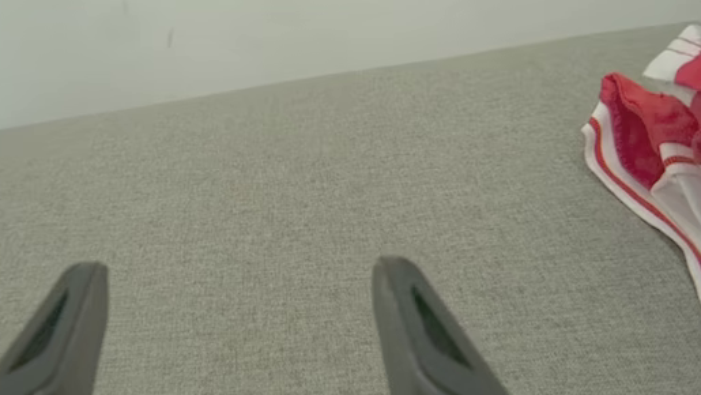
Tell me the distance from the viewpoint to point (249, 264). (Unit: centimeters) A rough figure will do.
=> About 28 cm
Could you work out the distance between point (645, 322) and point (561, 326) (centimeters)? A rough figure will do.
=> About 3 cm
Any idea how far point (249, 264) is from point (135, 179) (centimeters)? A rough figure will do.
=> About 11 cm
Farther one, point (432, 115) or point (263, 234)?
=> Point (432, 115)
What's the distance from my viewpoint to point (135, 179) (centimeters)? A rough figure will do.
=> About 36 cm
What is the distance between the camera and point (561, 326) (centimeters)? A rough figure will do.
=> About 24 cm
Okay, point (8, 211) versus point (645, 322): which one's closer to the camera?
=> Point (645, 322)
